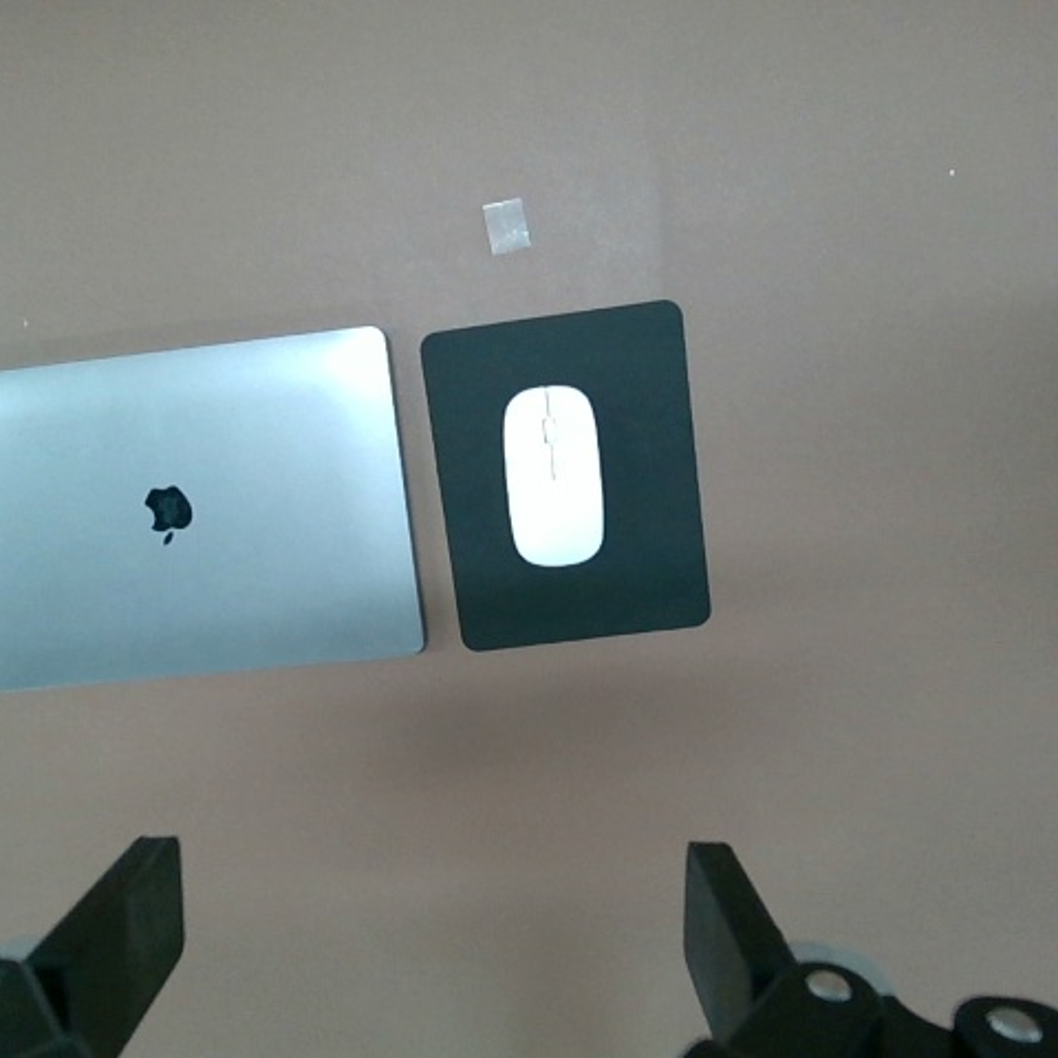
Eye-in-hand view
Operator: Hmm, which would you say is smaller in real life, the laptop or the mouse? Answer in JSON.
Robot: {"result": "mouse"}
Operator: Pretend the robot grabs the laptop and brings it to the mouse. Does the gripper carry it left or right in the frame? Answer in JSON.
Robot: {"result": "right"}
